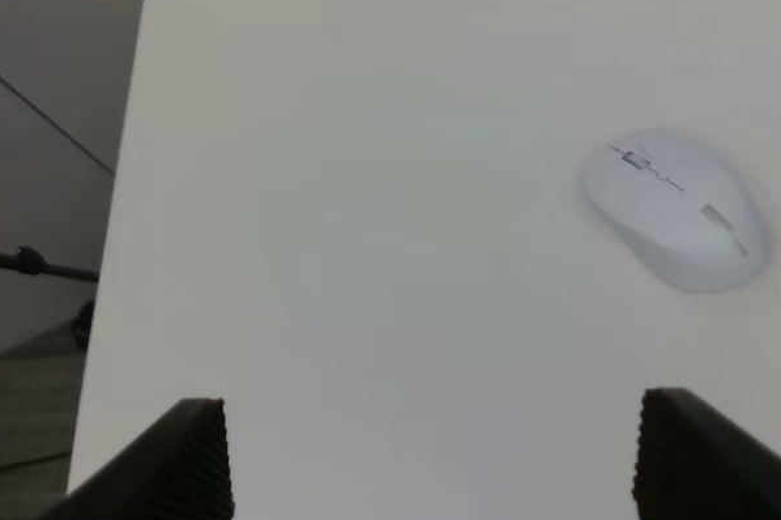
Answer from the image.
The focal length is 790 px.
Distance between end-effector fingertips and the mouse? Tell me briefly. Distance is 11.9 inches.
